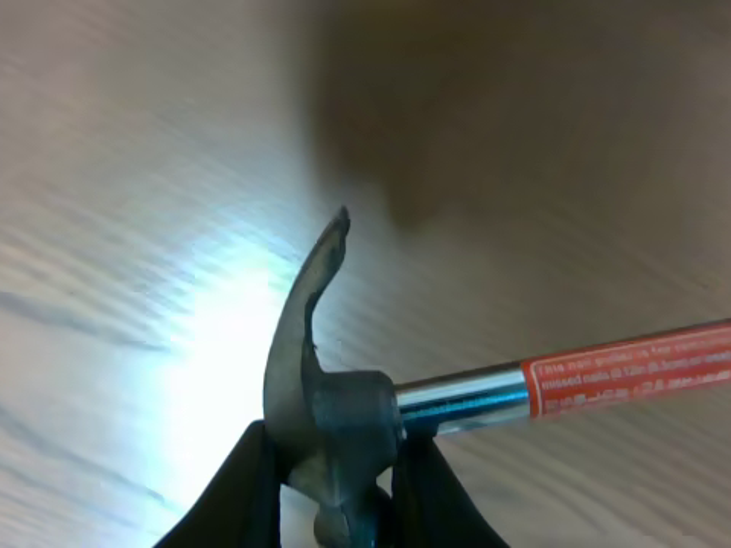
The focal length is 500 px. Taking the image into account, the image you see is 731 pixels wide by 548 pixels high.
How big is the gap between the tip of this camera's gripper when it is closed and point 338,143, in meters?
0.108

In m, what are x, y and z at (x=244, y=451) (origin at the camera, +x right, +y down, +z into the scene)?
(-0.019, 0.028, 0.077)

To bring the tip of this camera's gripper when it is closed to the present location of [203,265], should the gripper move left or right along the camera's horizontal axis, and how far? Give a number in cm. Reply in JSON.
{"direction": "left", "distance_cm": 5.5}

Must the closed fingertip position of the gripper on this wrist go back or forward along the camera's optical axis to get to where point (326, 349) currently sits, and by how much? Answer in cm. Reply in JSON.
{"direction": "forward", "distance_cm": 9.7}

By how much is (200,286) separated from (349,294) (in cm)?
5.5

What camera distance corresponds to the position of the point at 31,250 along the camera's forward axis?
174 mm

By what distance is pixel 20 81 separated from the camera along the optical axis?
15.7cm

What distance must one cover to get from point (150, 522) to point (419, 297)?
155 mm

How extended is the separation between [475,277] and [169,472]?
150 mm

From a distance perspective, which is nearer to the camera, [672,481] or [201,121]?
[201,121]

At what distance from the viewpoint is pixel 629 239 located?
0.185 m

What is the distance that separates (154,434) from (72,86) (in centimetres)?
13.5

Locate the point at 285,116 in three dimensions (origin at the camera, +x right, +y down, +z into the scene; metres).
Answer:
(-0.027, -0.053, 0.165)

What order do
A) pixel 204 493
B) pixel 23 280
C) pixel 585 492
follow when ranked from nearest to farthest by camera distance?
pixel 204 493 → pixel 23 280 → pixel 585 492

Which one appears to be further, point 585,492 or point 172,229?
point 585,492

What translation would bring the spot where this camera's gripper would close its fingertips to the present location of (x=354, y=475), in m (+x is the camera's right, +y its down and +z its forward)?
(0.003, -0.001, -0.014)

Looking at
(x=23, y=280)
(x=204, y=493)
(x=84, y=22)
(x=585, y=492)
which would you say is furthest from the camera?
(x=585, y=492)

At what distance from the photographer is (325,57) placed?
160 mm

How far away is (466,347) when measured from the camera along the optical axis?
0.195 metres

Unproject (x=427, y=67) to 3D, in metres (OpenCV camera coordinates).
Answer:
(0.020, -0.068, 0.163)

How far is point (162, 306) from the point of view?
183 millimetres

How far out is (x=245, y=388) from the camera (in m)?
0.195

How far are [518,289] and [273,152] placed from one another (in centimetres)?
10.3

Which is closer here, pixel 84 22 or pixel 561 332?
pixel 84 22

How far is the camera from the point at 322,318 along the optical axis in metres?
0.187

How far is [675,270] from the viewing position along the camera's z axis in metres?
0.190

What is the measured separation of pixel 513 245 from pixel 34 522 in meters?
0.234
